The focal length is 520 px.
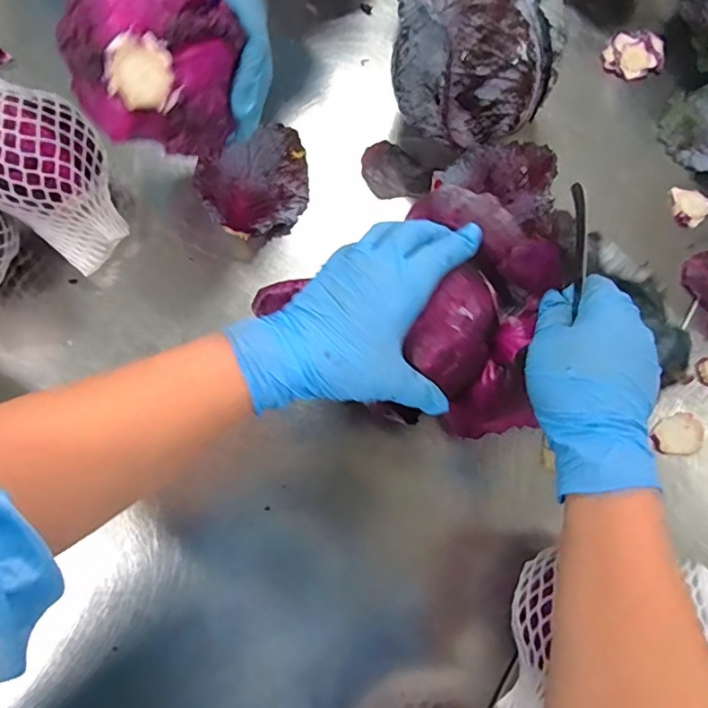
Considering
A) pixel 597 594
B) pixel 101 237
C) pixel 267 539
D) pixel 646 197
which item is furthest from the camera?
pixel 267 539

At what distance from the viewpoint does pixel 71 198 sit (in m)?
0.449

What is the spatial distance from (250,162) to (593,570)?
17.21 inches

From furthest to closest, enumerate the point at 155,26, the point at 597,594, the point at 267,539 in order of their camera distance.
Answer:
1. the point at 267,539
2. the point at 155,26
3. the point at 597,594

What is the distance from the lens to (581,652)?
0.849 feet

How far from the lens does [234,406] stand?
30.3 centimetres

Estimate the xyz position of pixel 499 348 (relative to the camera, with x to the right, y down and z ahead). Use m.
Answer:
(0.106, -0.004, 0.375)

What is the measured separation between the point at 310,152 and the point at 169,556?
550 mm

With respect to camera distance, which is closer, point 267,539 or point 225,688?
point 225,688

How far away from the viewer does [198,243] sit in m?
0.498

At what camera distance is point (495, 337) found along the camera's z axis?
375mm

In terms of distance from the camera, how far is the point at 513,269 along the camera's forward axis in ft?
1.214

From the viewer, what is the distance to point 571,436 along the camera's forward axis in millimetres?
304

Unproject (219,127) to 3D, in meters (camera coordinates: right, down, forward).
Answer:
(-0.103, -0.173, 0.395)

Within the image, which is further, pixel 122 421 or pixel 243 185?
pixel 243 185

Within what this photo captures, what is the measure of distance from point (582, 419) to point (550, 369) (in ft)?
0.127

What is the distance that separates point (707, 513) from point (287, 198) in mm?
482

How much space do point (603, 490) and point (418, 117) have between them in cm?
34.3

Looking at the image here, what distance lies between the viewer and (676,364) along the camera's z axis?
1.281 feet

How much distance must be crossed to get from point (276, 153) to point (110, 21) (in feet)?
0.604

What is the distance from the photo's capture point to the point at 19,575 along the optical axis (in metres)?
0.252

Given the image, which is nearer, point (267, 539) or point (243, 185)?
point (243, 185)

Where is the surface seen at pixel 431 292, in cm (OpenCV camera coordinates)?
(5.1, -4.1, 34.2)
